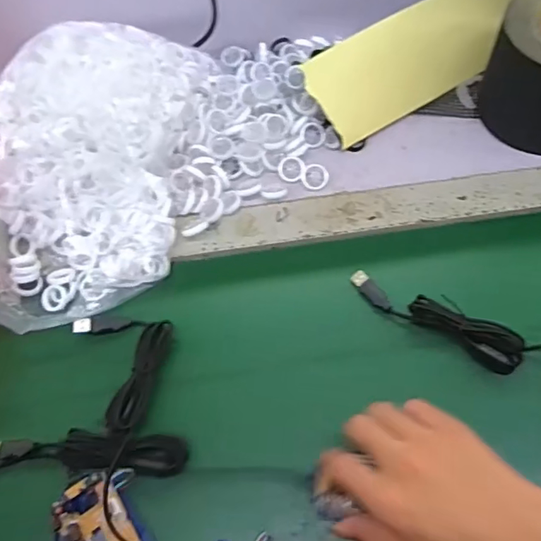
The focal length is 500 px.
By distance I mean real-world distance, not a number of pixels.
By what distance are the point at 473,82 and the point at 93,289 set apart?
1.584ft

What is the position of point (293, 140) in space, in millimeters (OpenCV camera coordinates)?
(28, -140, 545)

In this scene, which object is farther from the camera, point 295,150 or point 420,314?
point 295,150

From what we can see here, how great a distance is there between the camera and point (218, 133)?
0.548m

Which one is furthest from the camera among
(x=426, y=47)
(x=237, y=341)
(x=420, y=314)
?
(x=426, y=47)

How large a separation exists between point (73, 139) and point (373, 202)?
31.2 cm

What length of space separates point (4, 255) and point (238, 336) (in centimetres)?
23.8

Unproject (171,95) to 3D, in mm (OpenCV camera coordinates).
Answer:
(-97, -175, 521)

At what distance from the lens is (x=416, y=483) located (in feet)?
0.955

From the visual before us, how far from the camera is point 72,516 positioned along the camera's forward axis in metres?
0.381

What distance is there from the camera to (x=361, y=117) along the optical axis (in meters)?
0.544

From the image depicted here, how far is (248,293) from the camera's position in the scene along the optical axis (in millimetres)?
488

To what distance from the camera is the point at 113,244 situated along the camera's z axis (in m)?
0.491

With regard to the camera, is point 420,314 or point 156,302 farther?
point 156,302

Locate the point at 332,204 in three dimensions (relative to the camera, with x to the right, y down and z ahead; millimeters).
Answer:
(66, -67, 512)

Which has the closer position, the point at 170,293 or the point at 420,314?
the point at 420,314

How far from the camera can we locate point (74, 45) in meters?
0.513

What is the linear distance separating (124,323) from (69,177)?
173 mm

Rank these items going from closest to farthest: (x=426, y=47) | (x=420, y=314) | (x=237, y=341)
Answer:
(x=420, y=314) < (x=237, y=341) < (x=426, y=47)

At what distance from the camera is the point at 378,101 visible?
54.3 centimetres

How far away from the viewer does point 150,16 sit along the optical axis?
2.286ft

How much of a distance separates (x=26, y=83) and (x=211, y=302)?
273mm

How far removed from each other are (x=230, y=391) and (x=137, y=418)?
96 mm
